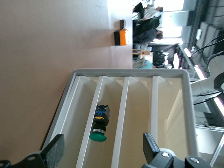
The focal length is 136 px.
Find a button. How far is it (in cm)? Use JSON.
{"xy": [99, 124], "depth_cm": 30.2}
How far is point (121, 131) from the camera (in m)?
0.266
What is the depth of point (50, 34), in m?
0.282
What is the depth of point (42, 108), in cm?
27.3
